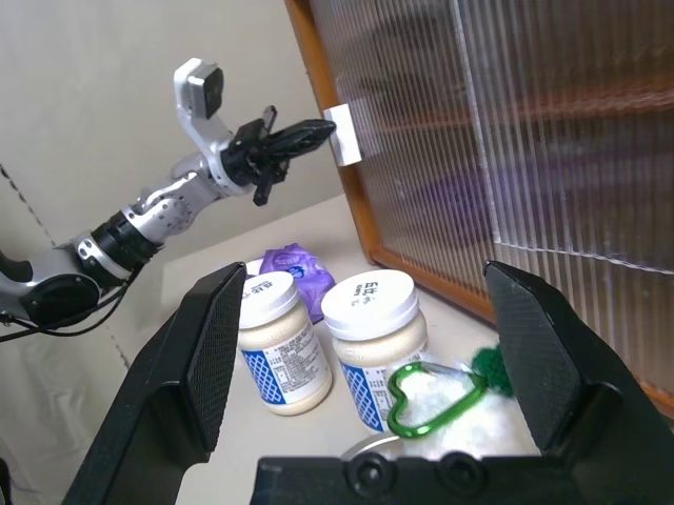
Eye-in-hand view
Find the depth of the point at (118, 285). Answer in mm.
441 mm
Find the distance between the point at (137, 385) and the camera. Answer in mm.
67 mm
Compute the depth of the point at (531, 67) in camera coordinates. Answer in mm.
196 mm
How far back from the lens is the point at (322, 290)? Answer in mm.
391 mm
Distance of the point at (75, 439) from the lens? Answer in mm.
1031 mm
